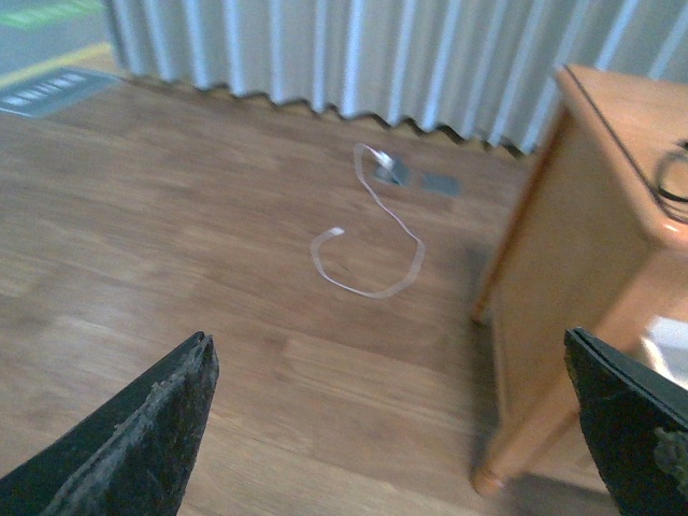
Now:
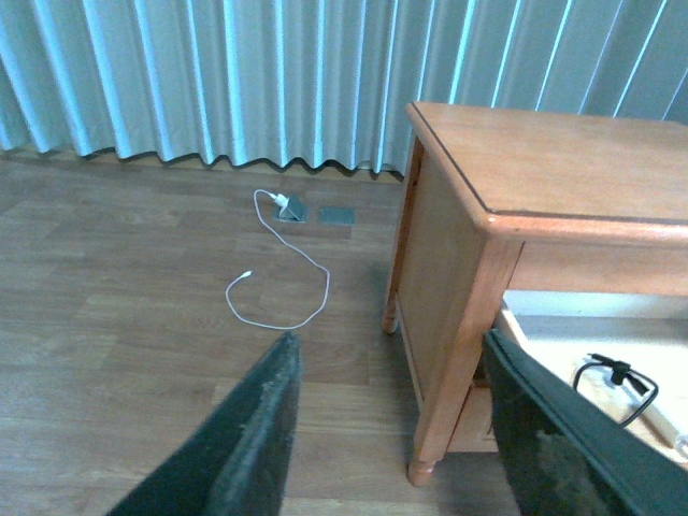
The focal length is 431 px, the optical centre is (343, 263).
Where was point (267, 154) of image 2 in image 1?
[376, 109]
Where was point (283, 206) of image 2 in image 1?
[384, 166]
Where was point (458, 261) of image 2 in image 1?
[597, 267]
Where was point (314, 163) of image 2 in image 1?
[424, 126]
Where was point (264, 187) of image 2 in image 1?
[368, 143]
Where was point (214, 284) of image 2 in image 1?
[303, 235]
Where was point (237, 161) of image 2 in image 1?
[344, 113]
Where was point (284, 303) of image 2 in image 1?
[370, 268]
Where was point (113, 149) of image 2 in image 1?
[227, 86]
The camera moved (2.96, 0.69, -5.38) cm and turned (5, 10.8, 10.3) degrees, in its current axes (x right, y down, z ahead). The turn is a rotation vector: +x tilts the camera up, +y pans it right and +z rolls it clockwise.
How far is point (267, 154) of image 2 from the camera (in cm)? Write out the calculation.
Same point in image 1: (376, 109)
Lens distortion: small
With the camera's turn undone = (376, 109) rotated by (-5, -10.8, -10.3) degrees = (271, 153)
Disparity in x = 271 − 267 = 4 px, too small to triangulate
Depth ≈ 182.4 cm
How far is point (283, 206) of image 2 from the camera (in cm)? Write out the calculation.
Same point in image 1: (384, 166)
Lens distortion: small
With the camera's turn undone = (384, 166) rotated by (-5, -10.8, -10.3) degrees = (288, 206)
Disparity in x = 288 − 283 = 5 px, too small to triangulate
Depth ≈ 153.0 cm
